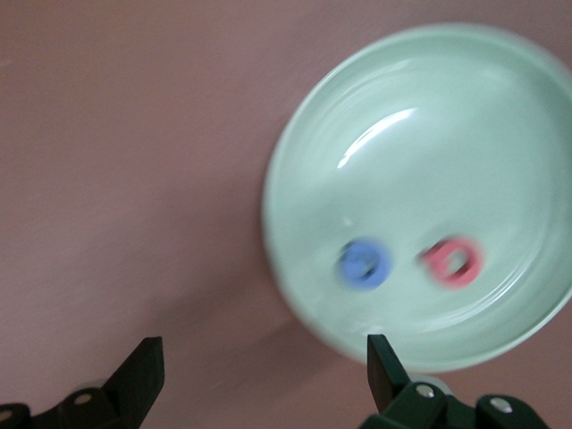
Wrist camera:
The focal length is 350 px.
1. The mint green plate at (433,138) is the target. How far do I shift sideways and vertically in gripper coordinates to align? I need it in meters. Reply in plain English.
Shift 0.102 meters to the right and 0.102 meters up.
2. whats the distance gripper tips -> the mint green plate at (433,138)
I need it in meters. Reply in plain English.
Distance is 0.156 meters.
